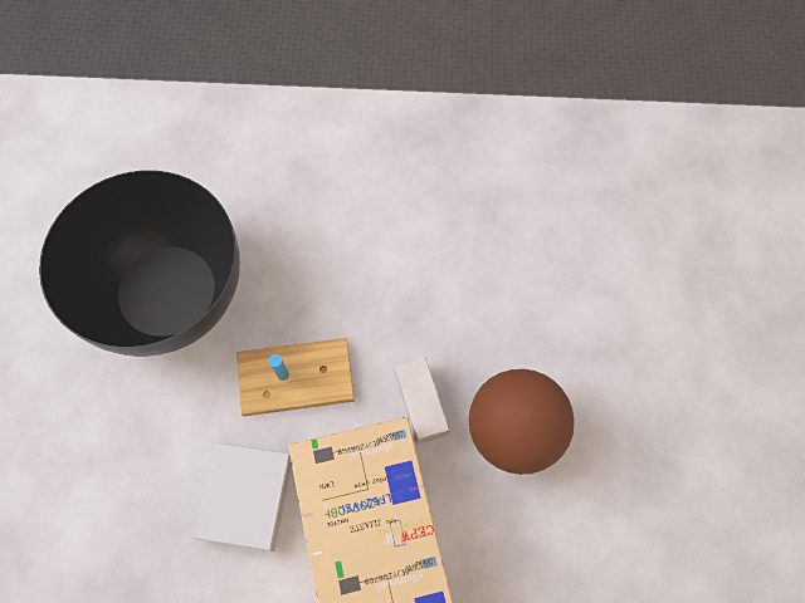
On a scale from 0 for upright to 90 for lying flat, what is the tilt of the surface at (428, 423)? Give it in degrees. 90
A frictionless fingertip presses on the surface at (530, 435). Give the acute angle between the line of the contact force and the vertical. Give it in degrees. 26
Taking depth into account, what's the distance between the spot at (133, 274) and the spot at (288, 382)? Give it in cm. 14.3
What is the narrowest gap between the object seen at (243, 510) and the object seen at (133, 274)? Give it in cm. 6.5
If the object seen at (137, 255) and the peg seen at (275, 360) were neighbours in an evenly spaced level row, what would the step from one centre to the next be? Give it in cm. 10.9
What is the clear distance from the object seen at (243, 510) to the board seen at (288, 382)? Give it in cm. 2.2
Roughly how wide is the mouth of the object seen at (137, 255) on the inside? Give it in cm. 12.3
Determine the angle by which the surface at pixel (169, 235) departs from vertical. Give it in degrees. 45
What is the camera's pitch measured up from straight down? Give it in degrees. 20
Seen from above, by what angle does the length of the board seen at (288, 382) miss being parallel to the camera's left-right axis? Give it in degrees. 8
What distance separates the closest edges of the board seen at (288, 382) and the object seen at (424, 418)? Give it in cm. 3.0
